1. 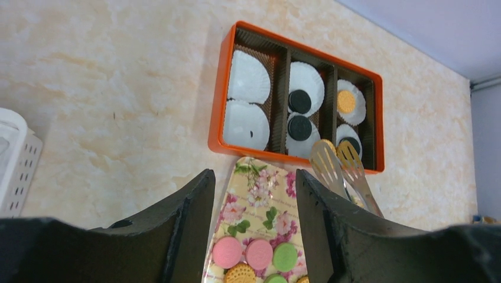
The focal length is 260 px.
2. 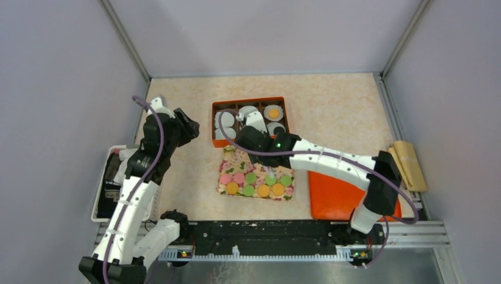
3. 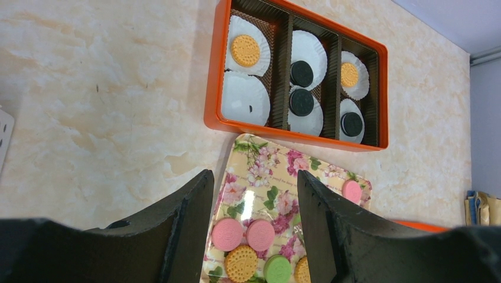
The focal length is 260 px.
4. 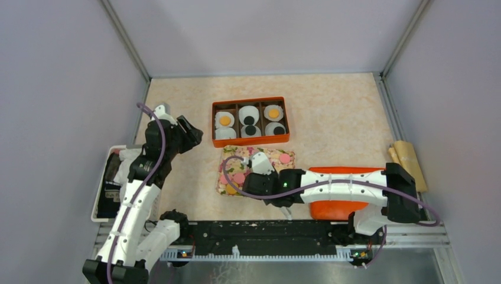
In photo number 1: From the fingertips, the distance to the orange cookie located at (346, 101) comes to 43cm.
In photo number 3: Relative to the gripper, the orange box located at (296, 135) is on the right.
